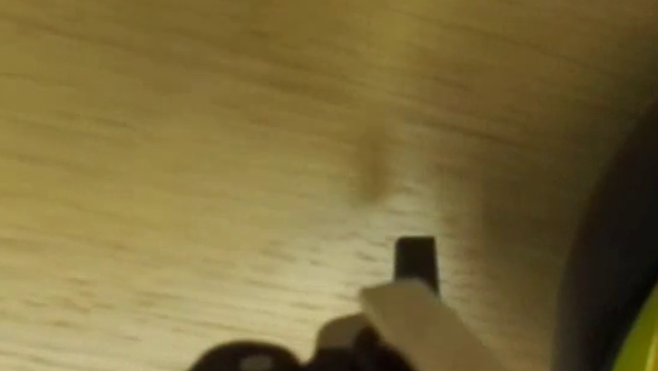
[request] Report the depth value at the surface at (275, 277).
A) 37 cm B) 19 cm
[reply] B)
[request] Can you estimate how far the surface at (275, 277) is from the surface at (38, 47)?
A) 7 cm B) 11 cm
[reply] A)
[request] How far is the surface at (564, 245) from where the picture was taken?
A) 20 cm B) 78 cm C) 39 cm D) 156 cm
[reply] A)
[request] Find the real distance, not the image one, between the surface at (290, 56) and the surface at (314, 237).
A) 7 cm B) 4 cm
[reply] B)
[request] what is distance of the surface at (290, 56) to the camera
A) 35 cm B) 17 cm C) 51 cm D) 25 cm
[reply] B)
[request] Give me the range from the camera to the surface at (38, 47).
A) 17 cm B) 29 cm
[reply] A)
